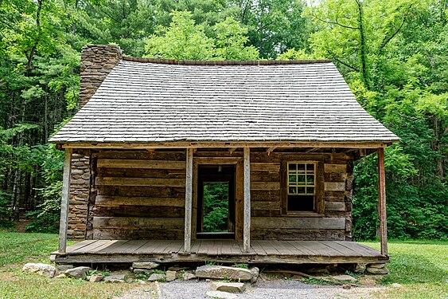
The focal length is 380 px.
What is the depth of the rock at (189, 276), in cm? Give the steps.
Endpoints: (182, 277), (195, 275)
Physical span ≈ 27.3 cm
Span in the image = sqrt((195 - 182)^2 + (277 - 275)^2) = 13 px
Distance from the camera = focal length * physical span / span in the image = 380 * 27.3 / 13 = 798.0 cm
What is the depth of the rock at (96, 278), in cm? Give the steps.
Endpoints: (89, 278), (103, 277)
Physical span ≈ 29.9 cm
Span in the image = sqrt((103 - 89)^2 + (278 - 277)^2) = 14 px
Distance from the camera = focal length * physical span / span in the image = 380 * 29.9 / 14 = 811.6 cm
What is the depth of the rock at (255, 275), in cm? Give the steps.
Endpoints: (254, 266), (254, 283)
Physical span ≈ 33.7 cm
Span in the image = 283 - 266 = 17 px
Distance from the camera = focal length * physical span / span in the image = 380 * 33.7 / 17 = 753.3 cm
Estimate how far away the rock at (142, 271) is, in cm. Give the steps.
Endpoints: (133, 270), (151, 271)
Physical span ≈ 39.9 cm
Span in the image = sqrt((151 - 133)^2 + (271 - 270)^2) = 18 px
Distance from the camera = focal length * physical span / span in the image = 380 * 39.9 / 18 = 842.3 cm
